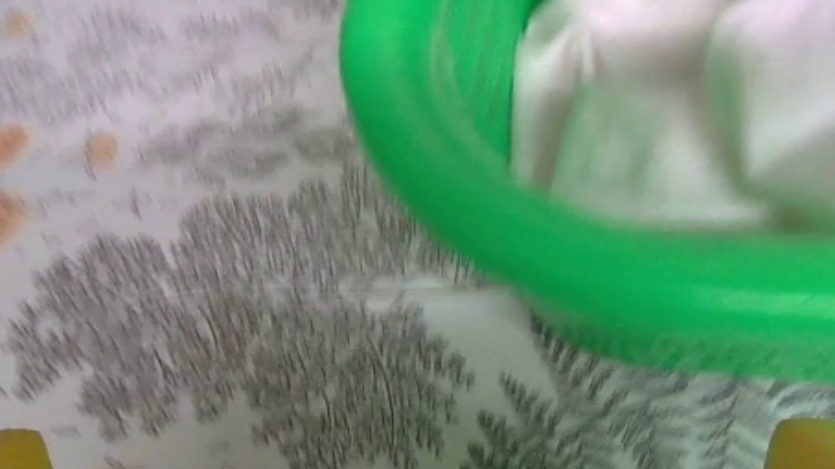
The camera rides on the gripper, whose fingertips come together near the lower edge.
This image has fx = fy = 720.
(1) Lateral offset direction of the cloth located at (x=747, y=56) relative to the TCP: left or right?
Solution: right
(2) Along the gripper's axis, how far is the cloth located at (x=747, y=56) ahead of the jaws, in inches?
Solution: 2.4
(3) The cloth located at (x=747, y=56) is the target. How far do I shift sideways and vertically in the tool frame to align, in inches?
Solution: right by 2.5 / up by 1.5
